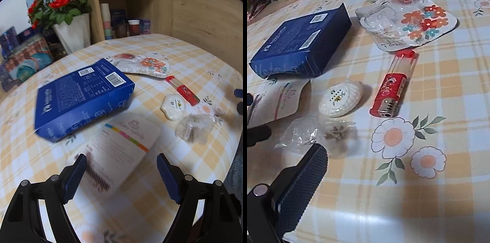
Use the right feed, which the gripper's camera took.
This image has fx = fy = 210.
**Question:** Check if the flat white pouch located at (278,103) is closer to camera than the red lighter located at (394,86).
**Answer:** Nope.

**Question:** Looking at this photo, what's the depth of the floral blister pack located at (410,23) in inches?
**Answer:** About 10.2 inches.

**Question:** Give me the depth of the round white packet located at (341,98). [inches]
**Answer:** Around 8.4 inches.

